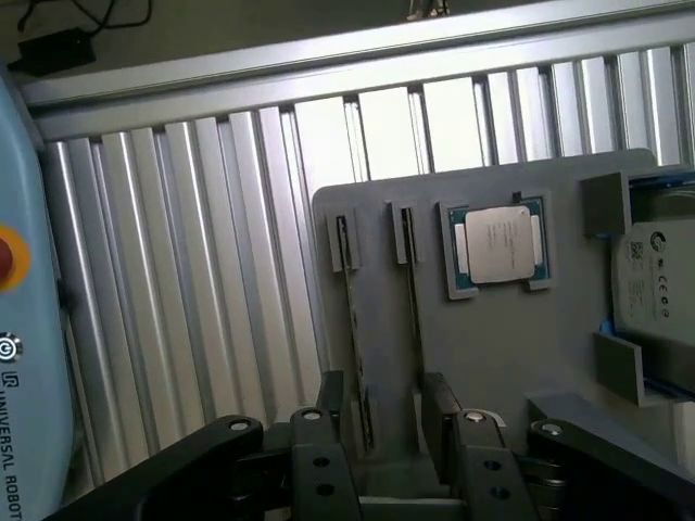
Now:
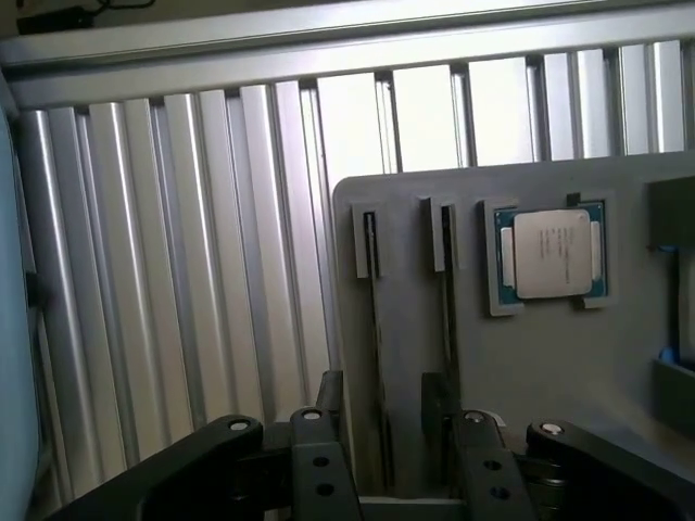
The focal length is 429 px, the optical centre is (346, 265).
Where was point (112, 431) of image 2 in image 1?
[132, 413]
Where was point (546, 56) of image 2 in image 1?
[490, 76]
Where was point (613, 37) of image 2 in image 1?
[545, 56]
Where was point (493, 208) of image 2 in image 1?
[447, 208]
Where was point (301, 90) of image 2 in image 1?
[281, 114]
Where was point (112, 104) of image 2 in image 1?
[121, 134]
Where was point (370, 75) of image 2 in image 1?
[339, 98]
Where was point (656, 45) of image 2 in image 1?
[583, 61]
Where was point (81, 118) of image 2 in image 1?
[95, 147]
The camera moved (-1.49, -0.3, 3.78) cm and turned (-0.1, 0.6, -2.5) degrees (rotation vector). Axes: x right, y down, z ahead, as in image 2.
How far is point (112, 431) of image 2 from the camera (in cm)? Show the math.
In image 1: (132, 413)
Lens distortion: small
With the camera's turn undone = (132, 413) rotated by (0.1, -0.6, 2.5) degrees = (120, 403)
Disparity in y = 403 − 431 = -28 px
Pixels from centre = 403 − 265 = 138 px
Depth = (focal length × move down − pixels from centre × move ahead) / disparity = (429 × (-0.3) − 138 × 3.78) / (-28) = (-128.7 − 521.64) / (-28) = -650.34 / (-28) = 23.2 cm
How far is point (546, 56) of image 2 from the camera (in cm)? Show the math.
In image 1: (490, 76)
Lens distortion: small
With the camera's turn undone = (490, 76) rotated by (0.1, -0.6, 2.5) degrees = (493, 82)
Disparity in x = 493 − 546 = -53 px
Pixels from centre = 493 − 346 = 147 px
Depth = (focal length × move right − pixels from centre × move ahead) / disparity = (429 × (-1.49) − 147 × 3.78) / (-53) = (-639.21 − 555.66) / (-53) = -1194.87 / (-53) = 22.5 cm
